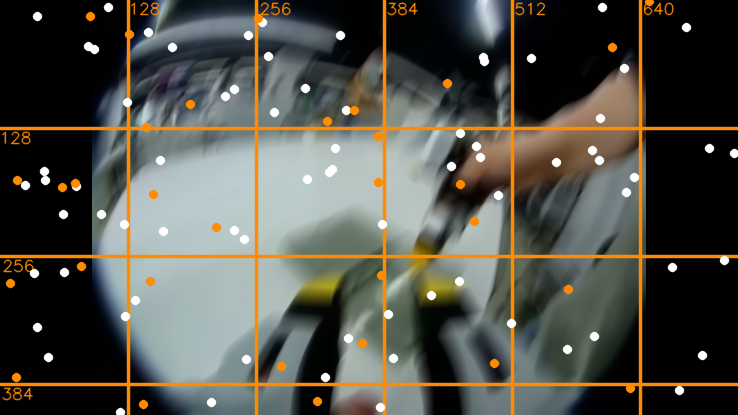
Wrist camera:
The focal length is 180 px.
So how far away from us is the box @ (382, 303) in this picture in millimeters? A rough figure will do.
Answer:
231
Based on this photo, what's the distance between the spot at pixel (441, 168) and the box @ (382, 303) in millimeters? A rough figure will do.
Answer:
195
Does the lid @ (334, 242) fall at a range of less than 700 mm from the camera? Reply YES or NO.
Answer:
YES
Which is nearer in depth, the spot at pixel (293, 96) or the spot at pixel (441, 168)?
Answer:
spot at pixel (441, 168)
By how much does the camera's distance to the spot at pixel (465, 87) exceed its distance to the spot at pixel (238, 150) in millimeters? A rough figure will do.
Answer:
3342
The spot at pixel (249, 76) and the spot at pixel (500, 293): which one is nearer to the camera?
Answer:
spot at pixel (500, 293)
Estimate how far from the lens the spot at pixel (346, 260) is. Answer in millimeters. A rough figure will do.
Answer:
262
